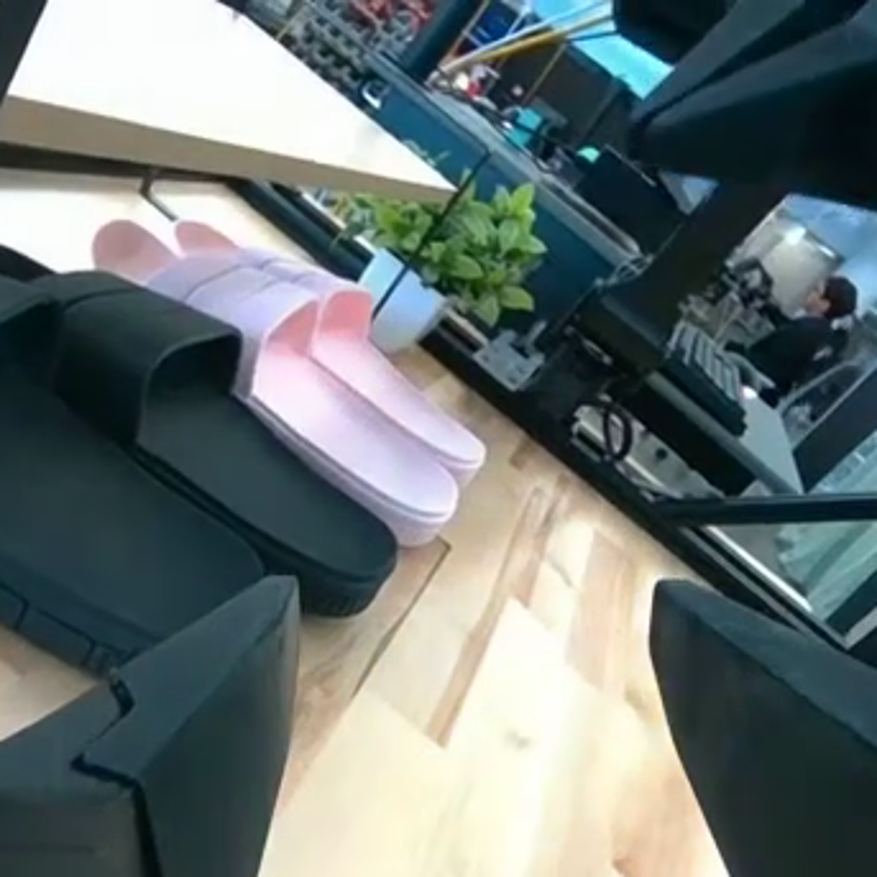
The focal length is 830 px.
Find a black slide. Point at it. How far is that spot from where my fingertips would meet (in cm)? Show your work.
Where the fingertips would meet: pixel (480, 612), depth ≈ 11.0 cm
Black slide: pixel (144, 382), depth ≈ 32.6 cm
Forward = object depth − fingertip depth = 32.6 − 11.0 = 21.6 cm
Right of the fingertips ≈ -11.2 cm
Down from the fingertips ≈ -5.3 cm
Distance = √(forward² + right² + down²) = √(21.6² + (-11.2)² + (-5.3)²) = 24.9 cm
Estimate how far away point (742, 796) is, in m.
0.08
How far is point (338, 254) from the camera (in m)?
0.74
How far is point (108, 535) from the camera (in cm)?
29.5
